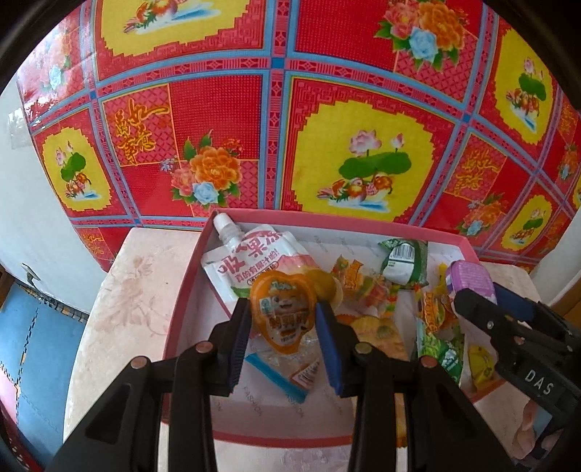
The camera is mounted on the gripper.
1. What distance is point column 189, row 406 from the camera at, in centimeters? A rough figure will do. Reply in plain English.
Point column 189, row 406 lies at roughly 5 cm from the camera.
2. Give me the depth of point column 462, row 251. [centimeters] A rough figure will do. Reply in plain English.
Looking through the camera, point column 462, row 251 is about 20 cm away.
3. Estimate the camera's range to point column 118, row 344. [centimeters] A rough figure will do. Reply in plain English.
The depth of point column 118, row 344 is 13 cm.
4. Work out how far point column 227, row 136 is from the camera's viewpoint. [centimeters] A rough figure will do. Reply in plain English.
The distance between the lens and point column 227, row 136 is 14 cm.
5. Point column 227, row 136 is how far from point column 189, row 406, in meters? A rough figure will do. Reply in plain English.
Point column 189, row 406 and point column 227, row 136 sit about 0.16 m from each other.
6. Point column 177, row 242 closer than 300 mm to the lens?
yes
